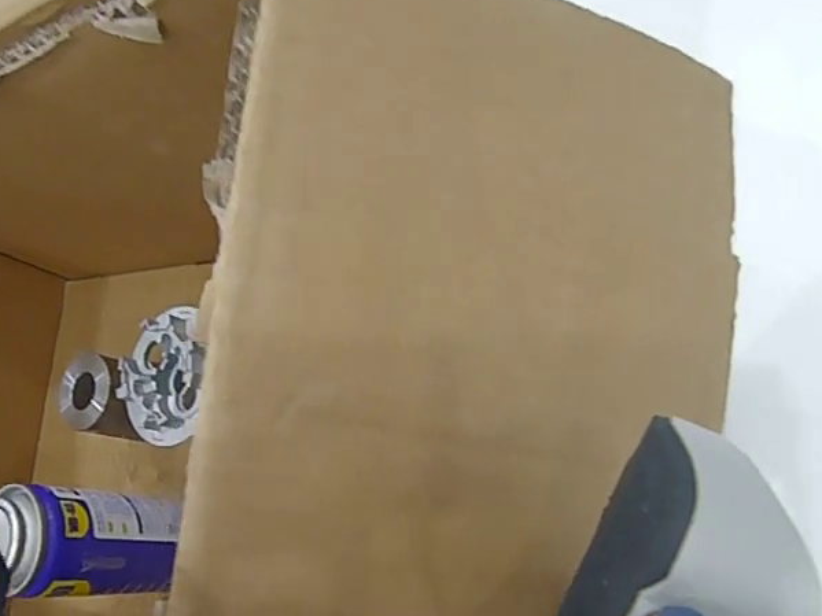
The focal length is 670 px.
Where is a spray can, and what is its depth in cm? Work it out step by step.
Position in the image: (89, 539)
Edge pixels: (80, 490), (80, 597)
Apparent size = 597 - 490 = 107 px
Real size ≈ 4.1 cm
Distance from the camera = focal length × real size / apparent size = 670 × 4.1 / 107 = 25.7 cm
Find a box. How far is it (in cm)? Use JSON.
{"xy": [465, 262], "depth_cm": 13.2}
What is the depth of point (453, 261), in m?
0.13
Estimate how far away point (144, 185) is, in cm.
26.8
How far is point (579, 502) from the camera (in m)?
0.13
